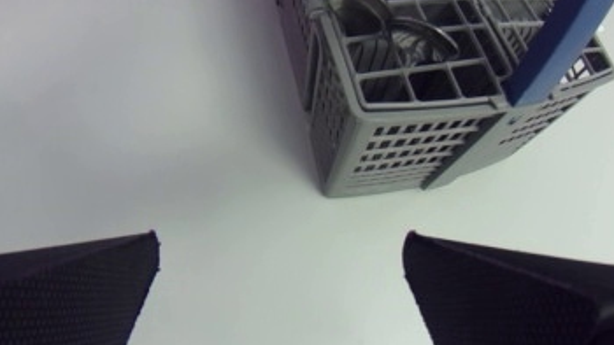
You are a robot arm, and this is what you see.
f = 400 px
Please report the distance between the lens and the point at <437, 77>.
0.149 metres
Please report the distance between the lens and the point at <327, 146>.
0.213 metres
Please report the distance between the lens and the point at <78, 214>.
0.234 metres
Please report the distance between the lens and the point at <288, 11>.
0.253 metres
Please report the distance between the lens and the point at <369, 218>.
0.247 metres
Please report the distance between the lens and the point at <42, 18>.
0.286 metres
